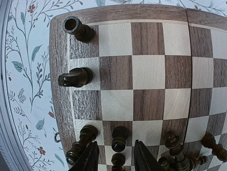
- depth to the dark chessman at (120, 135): 10.5 cm
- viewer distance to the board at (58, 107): 12.0 cm
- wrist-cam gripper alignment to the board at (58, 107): 6.1 cm to the left; 1.4 cm up
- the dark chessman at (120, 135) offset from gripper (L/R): 0.5 cm to the right
